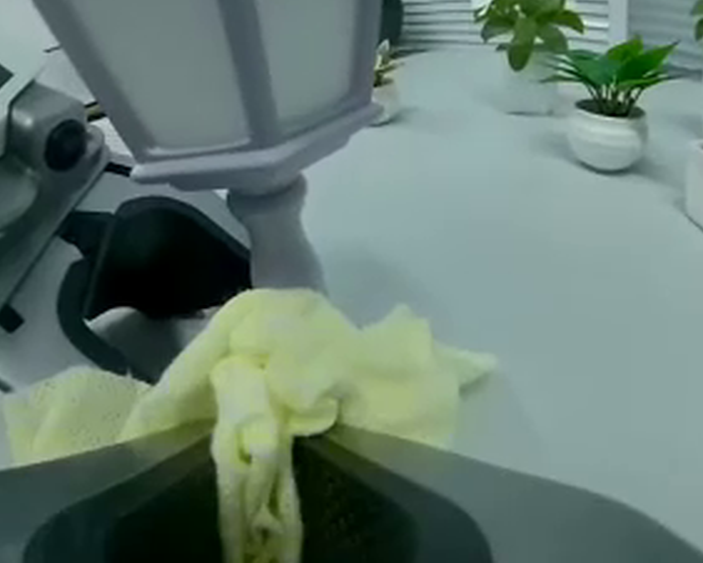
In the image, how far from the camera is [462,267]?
205 mm

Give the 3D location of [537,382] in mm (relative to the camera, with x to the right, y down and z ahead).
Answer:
(75, 41, 150)

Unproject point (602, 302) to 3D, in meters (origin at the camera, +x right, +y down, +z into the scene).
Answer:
(0.122, 0.013, 0.176)

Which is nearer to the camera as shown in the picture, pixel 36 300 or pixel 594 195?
pixel 36 300

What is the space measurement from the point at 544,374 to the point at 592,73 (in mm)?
221

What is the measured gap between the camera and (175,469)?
6.1 cm

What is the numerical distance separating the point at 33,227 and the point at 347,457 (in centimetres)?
11.9

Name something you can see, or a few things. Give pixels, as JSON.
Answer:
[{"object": "yellow cloth", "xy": [292, 359]}]

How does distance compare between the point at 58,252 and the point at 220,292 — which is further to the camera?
the point at 220,292

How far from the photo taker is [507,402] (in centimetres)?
14.5

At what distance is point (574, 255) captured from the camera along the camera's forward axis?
0.203 m

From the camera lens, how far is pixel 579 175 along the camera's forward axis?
270 mm

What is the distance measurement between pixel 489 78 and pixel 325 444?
0.604 m

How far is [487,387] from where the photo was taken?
0.493ft

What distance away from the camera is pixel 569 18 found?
32.0cm

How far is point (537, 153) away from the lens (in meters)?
0.306

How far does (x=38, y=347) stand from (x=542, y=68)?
43.9 cm

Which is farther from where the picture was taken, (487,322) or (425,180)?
(425,180)
